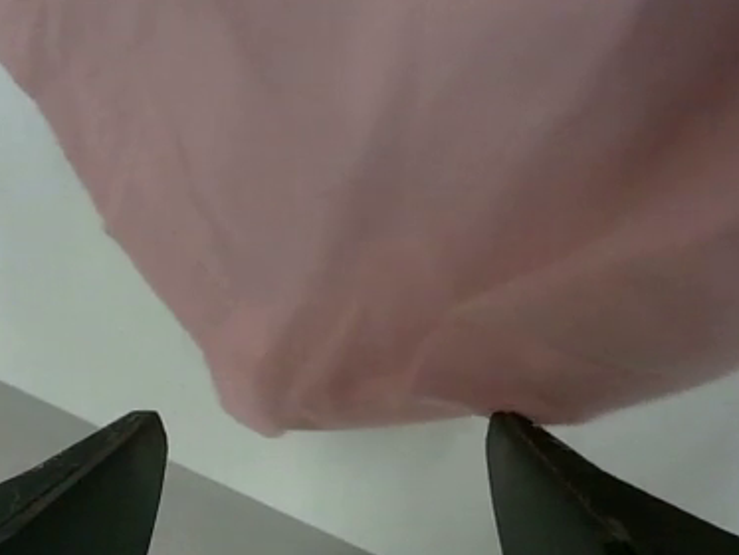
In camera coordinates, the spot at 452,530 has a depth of 25.0 cm.
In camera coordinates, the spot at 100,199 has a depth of 20.0 cm.
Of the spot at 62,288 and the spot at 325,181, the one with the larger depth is the spot at 62,288.
